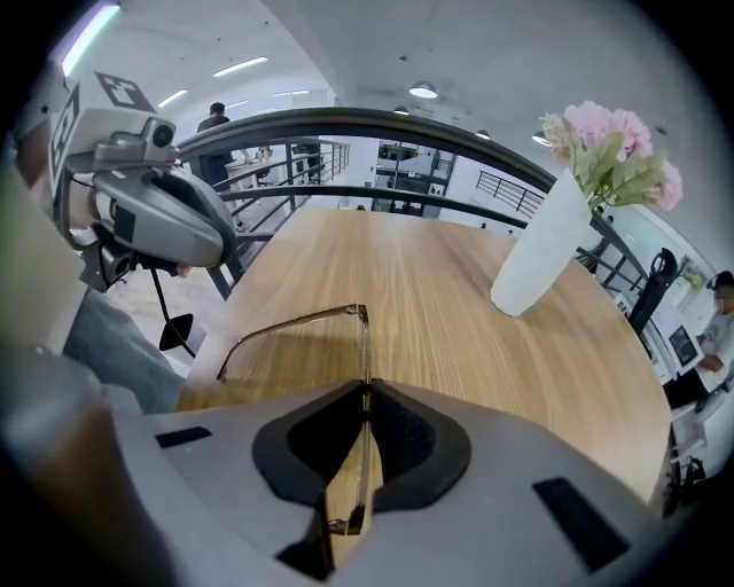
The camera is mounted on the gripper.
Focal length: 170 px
Q1. The surface at x=385, y=357 — depth (cm)? Return JSON.
A1. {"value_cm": 16.0}

Q2. Looking at this photo, would you say the surface at x=408, y=412 is nearer to the camera than the surface at x=284, y=315? Return JSON.
A2. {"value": true}

Q3. What distance separates the surface at x=398, y=206 from the camera (cm)? Return JSON.
A3. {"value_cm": 532.3}

